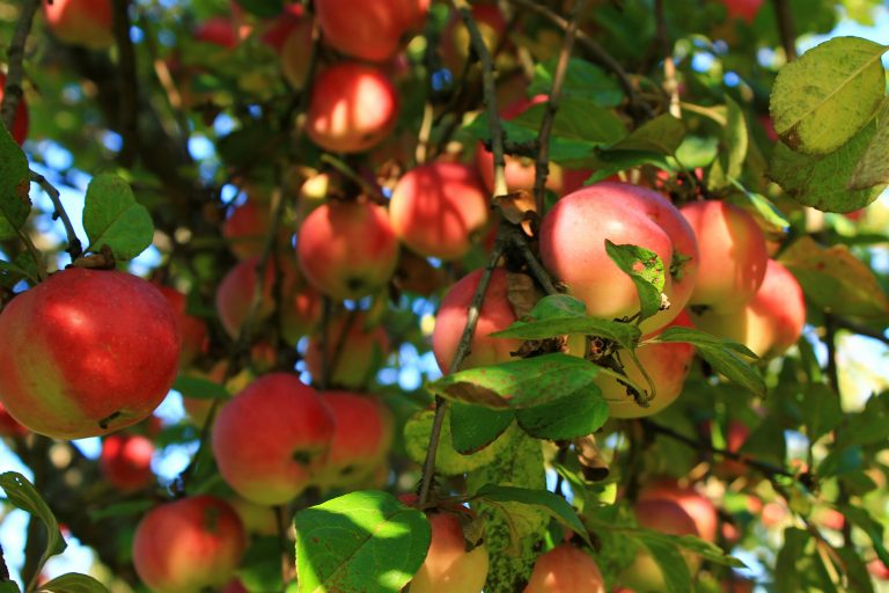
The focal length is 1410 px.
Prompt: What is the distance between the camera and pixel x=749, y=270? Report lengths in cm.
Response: About 72.8 centimetres.

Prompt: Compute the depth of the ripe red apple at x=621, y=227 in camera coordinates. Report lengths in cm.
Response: About 63.2 centimetres.

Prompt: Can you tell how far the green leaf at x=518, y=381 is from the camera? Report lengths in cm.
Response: About 54.1 centimetres.

